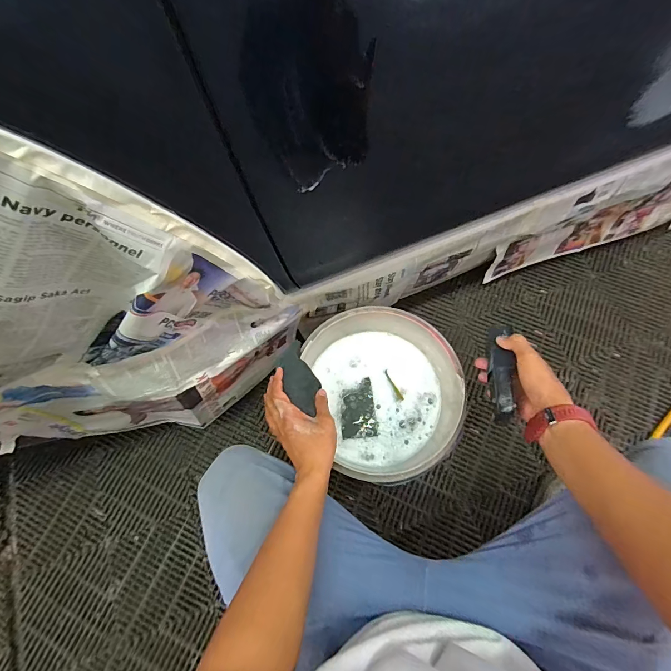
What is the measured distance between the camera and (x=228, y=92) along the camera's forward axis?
0.242 metres

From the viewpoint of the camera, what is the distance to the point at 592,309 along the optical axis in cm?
95.1

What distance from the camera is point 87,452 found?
0.865 meters

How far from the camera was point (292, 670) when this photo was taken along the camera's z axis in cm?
35.9

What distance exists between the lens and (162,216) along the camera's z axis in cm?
31.4

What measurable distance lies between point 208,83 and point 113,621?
1.016 m

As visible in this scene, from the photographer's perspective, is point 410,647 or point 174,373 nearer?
point 410,647

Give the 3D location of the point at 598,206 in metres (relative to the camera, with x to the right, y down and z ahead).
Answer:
(0.537, -0.264, 0.708)

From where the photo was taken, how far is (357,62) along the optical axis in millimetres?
257

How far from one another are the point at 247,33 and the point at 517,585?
59.1 cm

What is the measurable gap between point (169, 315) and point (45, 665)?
2.864 ft

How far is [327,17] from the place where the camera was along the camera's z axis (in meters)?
0.226

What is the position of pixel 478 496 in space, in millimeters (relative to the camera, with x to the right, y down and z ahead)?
(339, 382, 824)

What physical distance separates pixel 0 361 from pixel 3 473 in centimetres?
72.6

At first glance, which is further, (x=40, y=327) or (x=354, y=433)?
(x=354, y=433)

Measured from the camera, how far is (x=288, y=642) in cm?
36.9

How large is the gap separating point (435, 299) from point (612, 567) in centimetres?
67.6

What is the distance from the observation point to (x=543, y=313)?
0.956 m

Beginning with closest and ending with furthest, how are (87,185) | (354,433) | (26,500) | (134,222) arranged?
1. (87,185)
2. (134,222)
3. (354,433)
4. (26,500)

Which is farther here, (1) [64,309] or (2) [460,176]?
(2) [460,176]

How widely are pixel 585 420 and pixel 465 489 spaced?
0.495 m

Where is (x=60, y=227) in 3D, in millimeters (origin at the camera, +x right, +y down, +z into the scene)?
(-223, -87, 281)

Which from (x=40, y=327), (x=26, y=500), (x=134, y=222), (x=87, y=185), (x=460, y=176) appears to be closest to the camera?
(x=87, y=185)
